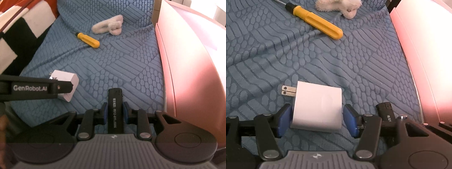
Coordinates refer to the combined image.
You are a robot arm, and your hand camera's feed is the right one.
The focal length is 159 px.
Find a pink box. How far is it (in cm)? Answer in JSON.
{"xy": [440, 69], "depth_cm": 21.3}
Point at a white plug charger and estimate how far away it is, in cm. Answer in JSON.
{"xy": [318, 105], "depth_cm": 13.8}
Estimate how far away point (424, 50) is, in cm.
25.1
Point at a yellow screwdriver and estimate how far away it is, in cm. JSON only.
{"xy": [314, 21], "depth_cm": 25.1}
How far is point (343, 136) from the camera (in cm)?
17.0
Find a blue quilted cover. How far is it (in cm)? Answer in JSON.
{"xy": [276, 48], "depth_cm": 21.4}
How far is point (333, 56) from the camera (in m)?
0.23
